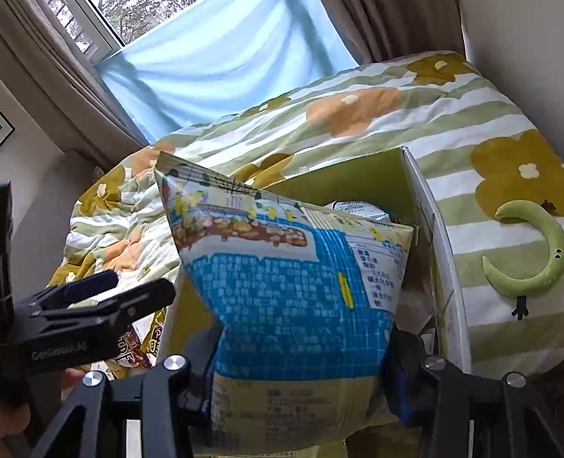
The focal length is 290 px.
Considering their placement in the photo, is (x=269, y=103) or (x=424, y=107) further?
(x=269, y=103)

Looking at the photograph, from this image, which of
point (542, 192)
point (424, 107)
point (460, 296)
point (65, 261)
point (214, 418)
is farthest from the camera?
point (65, 261)

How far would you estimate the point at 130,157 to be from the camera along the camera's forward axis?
1282 mm

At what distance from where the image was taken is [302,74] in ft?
4.296

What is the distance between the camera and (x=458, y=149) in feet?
1.873

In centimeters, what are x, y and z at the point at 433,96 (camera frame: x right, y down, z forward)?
(43.6, -39.3, 70.0)

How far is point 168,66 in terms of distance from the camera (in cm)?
127.0

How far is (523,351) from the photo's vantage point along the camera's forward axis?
1.041 feet

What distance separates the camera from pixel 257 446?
0.075 m

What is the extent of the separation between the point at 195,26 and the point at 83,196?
3.292 feet

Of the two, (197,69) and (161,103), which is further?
(161,103)

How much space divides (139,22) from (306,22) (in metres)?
0.858

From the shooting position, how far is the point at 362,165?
26.6 cm

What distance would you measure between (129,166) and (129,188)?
0.127 metres

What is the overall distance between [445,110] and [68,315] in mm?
860

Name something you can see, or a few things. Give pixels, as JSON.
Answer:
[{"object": "green crescent toy", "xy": [557, 243]}]

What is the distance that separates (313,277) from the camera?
0.093m

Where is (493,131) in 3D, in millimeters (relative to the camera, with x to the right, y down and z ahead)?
(510, -243, 538)
